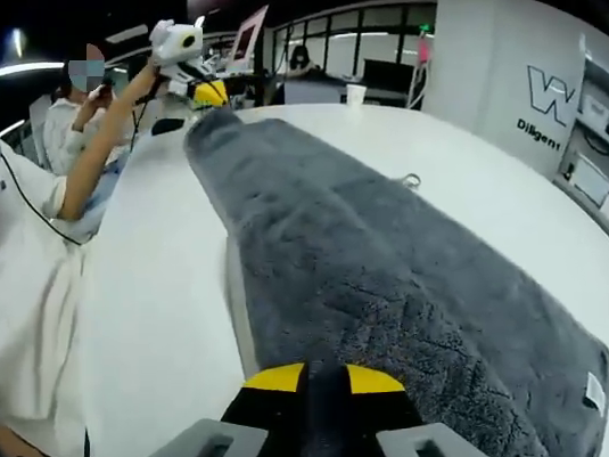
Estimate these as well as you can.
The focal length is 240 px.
So how far away from us is the point at (246, 187) in this picture?
Options: 570 mm | 379 mm | 252 mm
252 mm
Not the pixel distance, the real one: how far is the point at (246, 187) from the point at (500, 394)?
Options: 282 mm | 549 mm
282 mm
closest to cam between the point at (500, 394) and the point at (517, 271)?
Options: the point at (517, 271) | the point at (500, 394)
the point at (500, 394)
In three-dimensional space, how far apart are the point at (517, 271) and the point at (118, 249)?
Options: 739 mm | 394 mm
394 mm
The point at (477, 184) is less than 630 mm from camera, true?
Options: No | Yes
Yes
